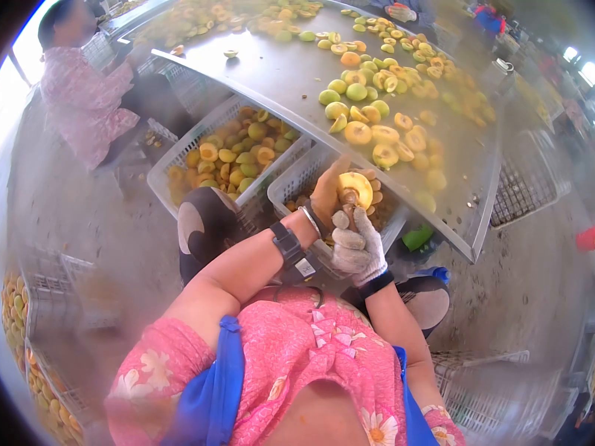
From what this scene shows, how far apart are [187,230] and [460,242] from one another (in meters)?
0.580

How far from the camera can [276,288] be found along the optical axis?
36.8cm

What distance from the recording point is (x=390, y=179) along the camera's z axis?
45.1cm

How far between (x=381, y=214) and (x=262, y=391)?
30.79 inches

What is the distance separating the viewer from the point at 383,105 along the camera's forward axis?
561 millimetres

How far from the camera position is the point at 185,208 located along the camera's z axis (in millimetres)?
430

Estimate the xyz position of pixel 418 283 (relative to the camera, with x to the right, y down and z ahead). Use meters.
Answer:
(0.264, 0.135, 0.439)

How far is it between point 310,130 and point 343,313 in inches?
15.67

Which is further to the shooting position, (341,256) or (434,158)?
(434,158)

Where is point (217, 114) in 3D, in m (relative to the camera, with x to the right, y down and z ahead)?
(-0.305, -0.405, 0.749)

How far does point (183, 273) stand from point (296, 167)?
43.8 cm

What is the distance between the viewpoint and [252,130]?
74.5cm

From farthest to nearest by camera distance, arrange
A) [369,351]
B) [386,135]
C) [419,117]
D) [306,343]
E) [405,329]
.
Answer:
[419,117]
[386,135]
[405,329]
[369,351]
[306,343]

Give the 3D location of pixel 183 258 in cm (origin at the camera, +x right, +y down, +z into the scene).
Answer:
(-23.6, 7.2, 42.6)

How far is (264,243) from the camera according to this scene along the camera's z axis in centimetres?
36.0

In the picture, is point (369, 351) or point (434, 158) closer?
point (369, 351)

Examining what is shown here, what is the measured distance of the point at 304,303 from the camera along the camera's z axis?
0.352 meters

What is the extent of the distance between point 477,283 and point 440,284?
2.428 feet

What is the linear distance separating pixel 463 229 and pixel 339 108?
458mm

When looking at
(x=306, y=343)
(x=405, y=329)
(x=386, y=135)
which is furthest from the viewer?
(x=386, y=135)

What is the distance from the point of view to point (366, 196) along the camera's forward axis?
14.75 inches

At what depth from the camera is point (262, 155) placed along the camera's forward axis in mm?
734

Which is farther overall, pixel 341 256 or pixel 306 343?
pixel 341 256
